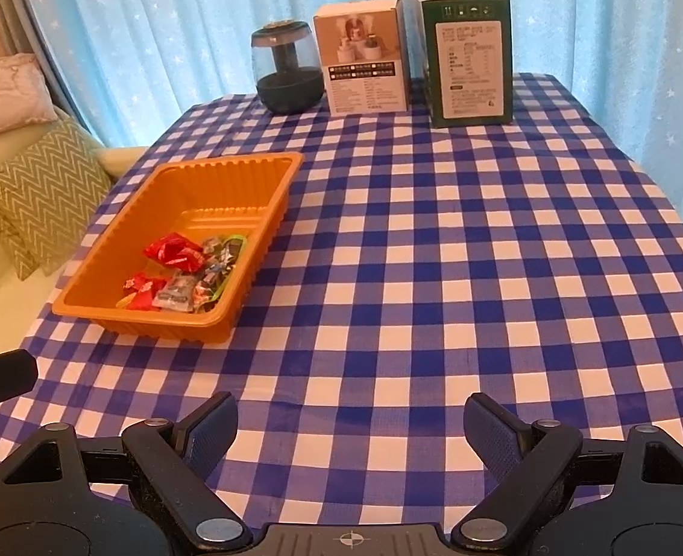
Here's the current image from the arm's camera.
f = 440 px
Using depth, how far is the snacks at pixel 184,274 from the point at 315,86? That's roughly 483 millimetres.
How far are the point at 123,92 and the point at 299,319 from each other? The distance is about 1304 millimetres.
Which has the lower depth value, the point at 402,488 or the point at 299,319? The point at 402,488 is closer.
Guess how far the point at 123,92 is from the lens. Somewhere near 1303 millimetres.
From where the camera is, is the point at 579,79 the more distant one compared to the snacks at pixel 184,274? Yes.
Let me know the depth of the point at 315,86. Maybe 774 millimetres.
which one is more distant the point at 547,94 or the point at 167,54 That's the point at 167,54.
